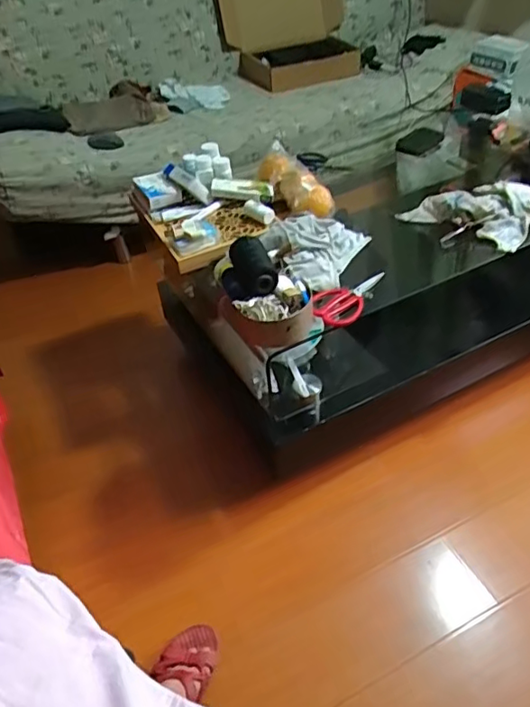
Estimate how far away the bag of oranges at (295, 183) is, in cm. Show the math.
Opposite edges: (266, 154), (329, 217)
Real span ≈ 20.1 cm
Span in the image = √((329 − 266)² + (217 − 154)²) = 89 px
Focal length ≈ 560 px
Depth = focal length × real span / span in the image = 560 × 20.1 / 89 = 126.5 cm
